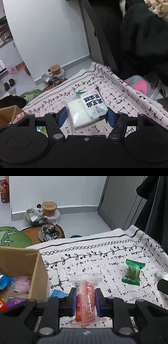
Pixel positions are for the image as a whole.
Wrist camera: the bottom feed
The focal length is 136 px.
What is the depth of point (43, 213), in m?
1.093
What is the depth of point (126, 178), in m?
0.982
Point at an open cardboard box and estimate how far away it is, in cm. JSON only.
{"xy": [39, 268], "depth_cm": 21.7}
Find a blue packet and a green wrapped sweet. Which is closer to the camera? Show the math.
Blue packet: at (2, 281), depth ≈ 23.4 cm
Green wrapped sweet: at (132, 272), depth ≈ 30.9 cm
Depths: 23.4 < 30.9
Answer: blue packet
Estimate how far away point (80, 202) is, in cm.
134.1
